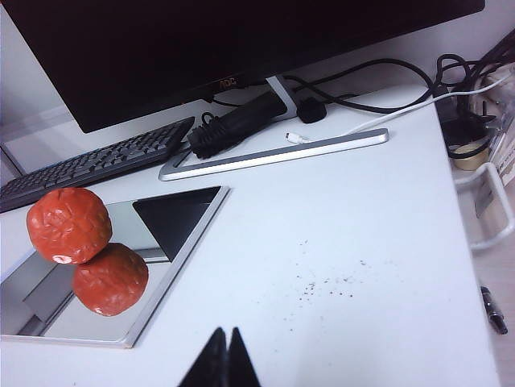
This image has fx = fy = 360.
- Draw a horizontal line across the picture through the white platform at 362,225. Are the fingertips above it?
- No.
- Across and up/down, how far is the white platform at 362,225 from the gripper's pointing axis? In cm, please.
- It's 8.2 centimetres to the right and 8.5 centimetres down.
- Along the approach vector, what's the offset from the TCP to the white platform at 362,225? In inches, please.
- 6.4 inches more.
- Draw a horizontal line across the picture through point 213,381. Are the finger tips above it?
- Yes.
